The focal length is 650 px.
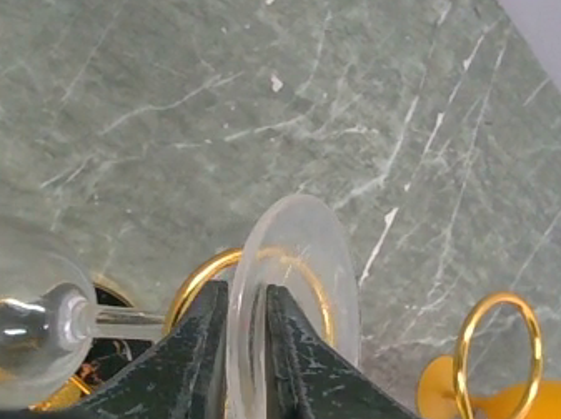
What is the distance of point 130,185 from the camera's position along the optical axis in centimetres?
46.4

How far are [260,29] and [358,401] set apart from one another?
0.48 meters

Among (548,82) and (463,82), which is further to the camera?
(548,82)

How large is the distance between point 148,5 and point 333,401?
43.4cm

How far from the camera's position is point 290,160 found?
551mm

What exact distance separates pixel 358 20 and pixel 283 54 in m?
0.09

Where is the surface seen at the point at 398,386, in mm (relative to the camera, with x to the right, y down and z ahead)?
(115, 173, 642)

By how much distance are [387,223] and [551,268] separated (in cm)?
29.3

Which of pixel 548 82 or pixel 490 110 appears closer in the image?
pixel 490 110

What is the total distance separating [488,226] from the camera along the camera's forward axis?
0.72m

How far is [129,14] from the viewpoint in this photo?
0.46 metres

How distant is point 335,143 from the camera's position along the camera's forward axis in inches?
22.88

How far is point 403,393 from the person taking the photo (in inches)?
25.47

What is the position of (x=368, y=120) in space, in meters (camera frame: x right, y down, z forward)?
(0.081, -0.082, 0.604)

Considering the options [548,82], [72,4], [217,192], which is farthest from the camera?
[548,82]

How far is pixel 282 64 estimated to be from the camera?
0.54 m

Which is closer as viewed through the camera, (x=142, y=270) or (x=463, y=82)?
(x=142, y=270)

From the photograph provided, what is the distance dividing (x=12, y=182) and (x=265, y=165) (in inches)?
7.97

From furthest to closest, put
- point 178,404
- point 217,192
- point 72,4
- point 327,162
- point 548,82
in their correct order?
point 548,82 > point 327,162 > point 217,192 > point 72,4 > point 178,404

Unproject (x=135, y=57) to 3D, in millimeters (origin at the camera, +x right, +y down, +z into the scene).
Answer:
(-104, -109, 464)

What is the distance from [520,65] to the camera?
744 millimetres

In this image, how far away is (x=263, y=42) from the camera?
0.53 m

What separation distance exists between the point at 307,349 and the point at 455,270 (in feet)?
2.02
